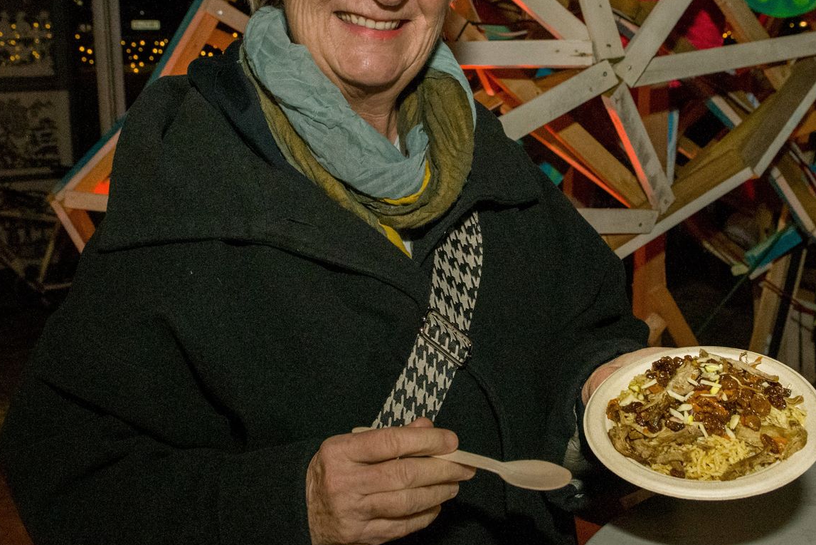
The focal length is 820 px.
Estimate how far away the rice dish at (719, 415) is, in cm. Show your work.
Edge pixels: (606, 415), (805, 415)
Actual span: about 38.1 cm
Apparent span = 805 - 606 = 199 px
Distance from the camera = focal length * actual span / apparent span = 820 * 38.1 / 199 = 157.0 cm
